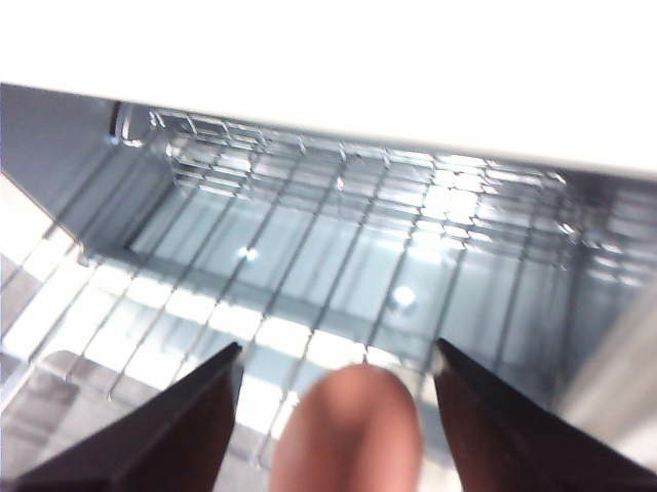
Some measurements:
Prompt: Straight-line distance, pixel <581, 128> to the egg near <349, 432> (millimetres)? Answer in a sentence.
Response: The distance is about 91 millimetres.

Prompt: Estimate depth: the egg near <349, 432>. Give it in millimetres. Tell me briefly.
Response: About 120 millimetres from the camera.

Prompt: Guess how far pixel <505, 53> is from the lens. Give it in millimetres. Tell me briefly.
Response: 67 millimetres or so.

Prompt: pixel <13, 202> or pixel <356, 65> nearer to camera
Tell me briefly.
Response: Should be pixel <356, 65>.

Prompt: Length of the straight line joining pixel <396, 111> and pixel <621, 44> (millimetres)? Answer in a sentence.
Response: My estimate is 31 millimetres.

